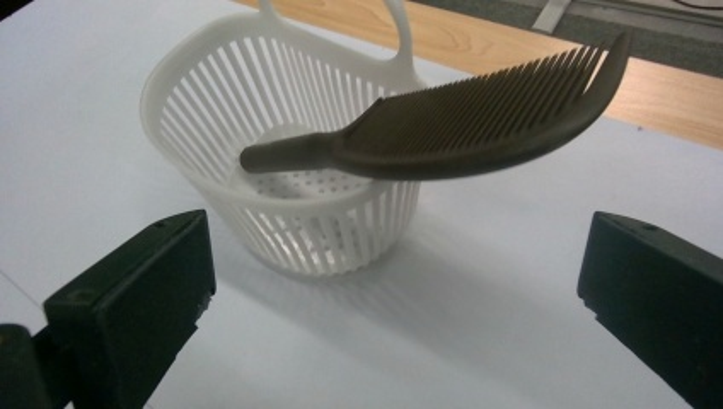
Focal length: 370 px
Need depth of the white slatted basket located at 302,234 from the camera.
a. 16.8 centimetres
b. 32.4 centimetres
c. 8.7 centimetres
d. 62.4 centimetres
a
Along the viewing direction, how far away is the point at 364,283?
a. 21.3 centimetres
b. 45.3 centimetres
a
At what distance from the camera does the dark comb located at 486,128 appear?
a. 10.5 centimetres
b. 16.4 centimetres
a
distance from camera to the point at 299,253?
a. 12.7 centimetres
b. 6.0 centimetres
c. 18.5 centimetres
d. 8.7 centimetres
c
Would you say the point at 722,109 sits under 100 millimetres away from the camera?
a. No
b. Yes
a
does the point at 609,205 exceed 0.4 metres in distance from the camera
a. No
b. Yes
a
